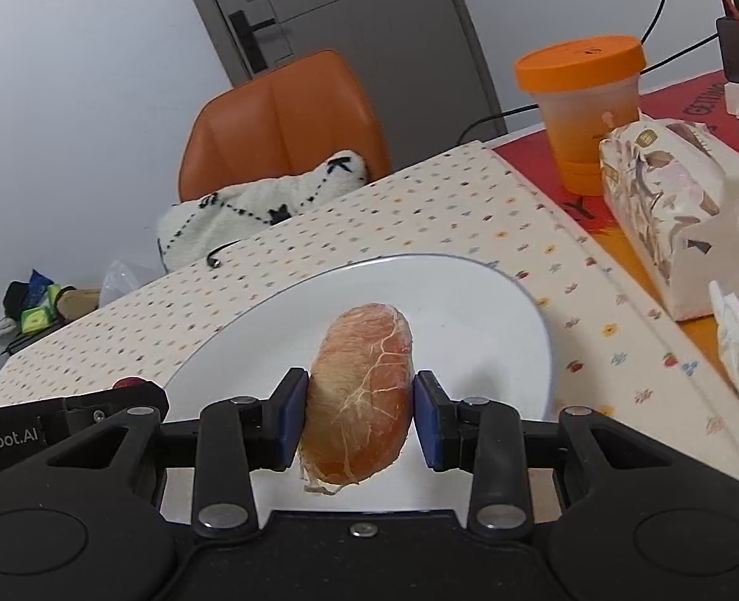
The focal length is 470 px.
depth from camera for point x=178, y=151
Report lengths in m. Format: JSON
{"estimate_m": 1.567}
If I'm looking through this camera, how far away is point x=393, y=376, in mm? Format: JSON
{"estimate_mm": 131}
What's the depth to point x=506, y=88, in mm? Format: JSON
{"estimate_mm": 1476}
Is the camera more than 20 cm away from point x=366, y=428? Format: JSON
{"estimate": false}
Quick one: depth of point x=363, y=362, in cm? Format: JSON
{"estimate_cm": 13.4}
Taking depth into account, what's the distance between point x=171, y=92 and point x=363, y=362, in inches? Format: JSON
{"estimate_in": 66.0}
